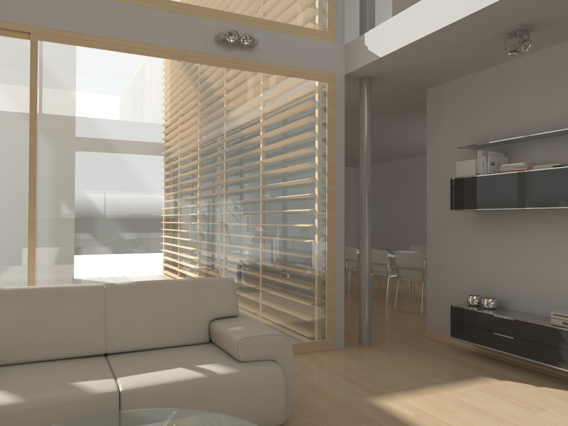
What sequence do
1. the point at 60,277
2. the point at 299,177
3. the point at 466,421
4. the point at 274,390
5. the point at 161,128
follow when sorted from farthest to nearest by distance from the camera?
the point at 299,177
the point at 161,128
the point at 60,277
the point at 466,421
the point at 274,390

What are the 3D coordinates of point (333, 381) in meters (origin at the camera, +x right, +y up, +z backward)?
(0.38, -1.31, -3.82)

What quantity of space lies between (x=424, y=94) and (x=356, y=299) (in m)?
3.53

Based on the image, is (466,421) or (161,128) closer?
(466,421)

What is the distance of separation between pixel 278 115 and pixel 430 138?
183 cm

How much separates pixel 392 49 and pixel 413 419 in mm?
2923

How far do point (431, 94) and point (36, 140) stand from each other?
390 cm

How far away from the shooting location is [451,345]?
4938 millimetres

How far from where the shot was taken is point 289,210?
15.1 feet

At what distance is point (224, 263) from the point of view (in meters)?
4.32

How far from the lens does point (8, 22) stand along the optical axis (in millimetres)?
3610

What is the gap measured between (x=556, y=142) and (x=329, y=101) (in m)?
2.02

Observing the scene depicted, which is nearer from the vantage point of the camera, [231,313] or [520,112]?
[231,313]

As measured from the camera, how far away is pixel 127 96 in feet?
13.0

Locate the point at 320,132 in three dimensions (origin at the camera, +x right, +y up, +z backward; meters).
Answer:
(0.35, 0.78, -4.76)

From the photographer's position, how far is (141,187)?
401cm

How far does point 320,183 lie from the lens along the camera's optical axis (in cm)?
476

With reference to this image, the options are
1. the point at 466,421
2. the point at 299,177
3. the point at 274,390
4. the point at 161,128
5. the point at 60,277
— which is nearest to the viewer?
the point at 274,390

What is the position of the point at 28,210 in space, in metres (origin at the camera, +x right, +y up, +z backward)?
(-1.91, 0.02, -3.67)

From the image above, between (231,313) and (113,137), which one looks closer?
(231,313)

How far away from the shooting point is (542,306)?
163 inches

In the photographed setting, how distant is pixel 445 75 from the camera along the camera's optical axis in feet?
16.0

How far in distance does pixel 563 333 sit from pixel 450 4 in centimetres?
257
